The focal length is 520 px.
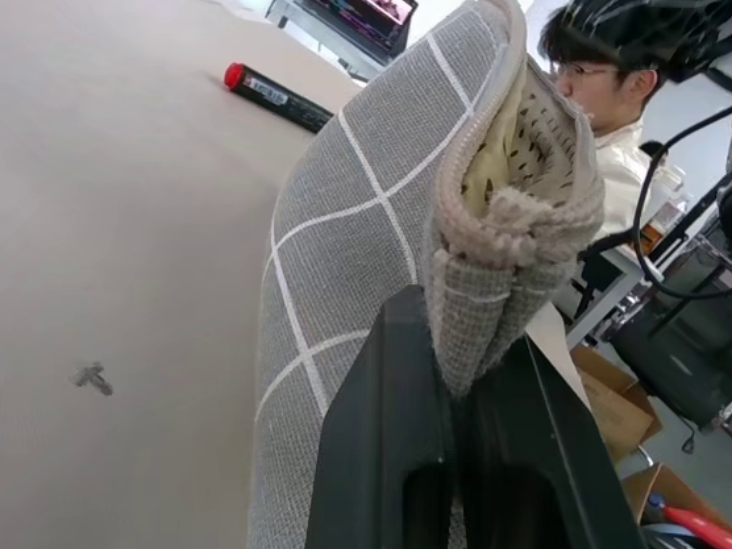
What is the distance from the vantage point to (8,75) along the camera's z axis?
0.636 feet

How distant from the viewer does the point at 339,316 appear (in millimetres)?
114

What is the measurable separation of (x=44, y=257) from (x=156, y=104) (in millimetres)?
136

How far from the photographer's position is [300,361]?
11.2cm

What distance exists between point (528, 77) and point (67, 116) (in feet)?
0.570

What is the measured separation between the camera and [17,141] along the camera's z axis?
16.6 cm

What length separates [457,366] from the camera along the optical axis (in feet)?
0.207

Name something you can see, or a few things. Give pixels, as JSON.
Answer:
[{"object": "person", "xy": [585, 70]}]

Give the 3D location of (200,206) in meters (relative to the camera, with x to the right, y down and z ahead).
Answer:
(-0.062, -0.026, 0.199)

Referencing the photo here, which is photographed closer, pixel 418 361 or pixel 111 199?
pixel 418 361

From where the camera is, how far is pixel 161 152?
0.215 meters

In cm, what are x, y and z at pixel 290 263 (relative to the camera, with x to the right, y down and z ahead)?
(-1.9, -0.3, 13.1)

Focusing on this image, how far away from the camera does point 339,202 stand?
13.4cm

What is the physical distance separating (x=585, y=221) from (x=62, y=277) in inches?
5.05

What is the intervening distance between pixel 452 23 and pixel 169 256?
0.359ft

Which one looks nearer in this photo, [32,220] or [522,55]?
[522,55]

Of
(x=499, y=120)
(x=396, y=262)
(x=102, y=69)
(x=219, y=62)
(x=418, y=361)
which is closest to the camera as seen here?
(x=418, y=361)

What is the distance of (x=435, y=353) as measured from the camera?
0.066 m
